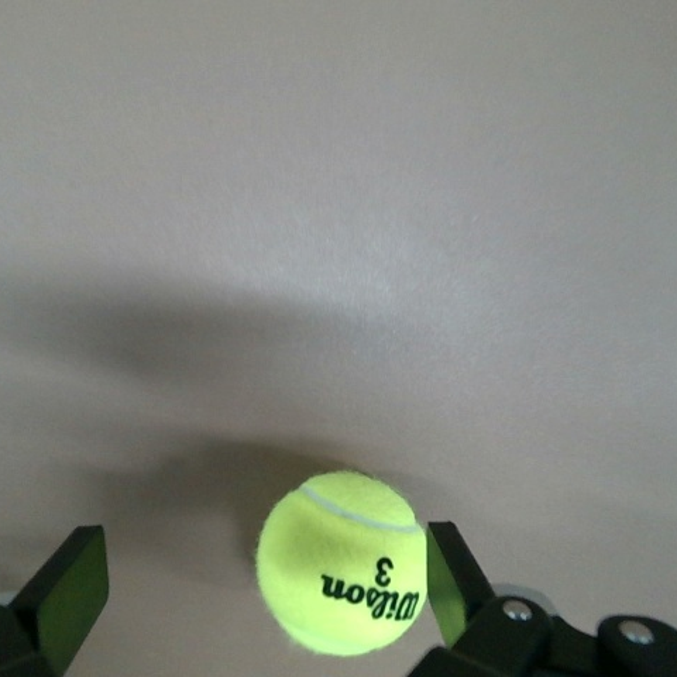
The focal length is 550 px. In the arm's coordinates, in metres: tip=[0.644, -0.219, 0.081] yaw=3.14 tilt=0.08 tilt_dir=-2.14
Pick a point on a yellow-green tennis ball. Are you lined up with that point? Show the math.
Yellow-green tennis ball: at (343, 542)
Going straight down, the gripper lands at: (270, 465)
Offset right in the picture ~ 0.025 m
Offset up in the picture ~ -0.013 m
Picture right, in the arm's axes = (cos(yaw), sin(yaw)) = (cos(3.14), sin(3.14)) = (-1.000, 0.002)
Picture up, in the arm's axes = (-sin(yaw), cos(yaw)) = (-0.002, -1.000)
Move = offset right * picture right + offset up * picture up = 0.025 * (-1.000, 0.002) + (-0.013) * (-0.002, -1.000) = (-0.025, 0.013) m
Goal = tip + move = (0.644, -0.219) + (-0.025, 0.013) = (0.619, -0.206) m
Length of the move = sqrt((-0.025)**2 + 0.013**2) = 0.028 m
Lined up (within 0.02 m)? 0.028 >= 0.02, so no
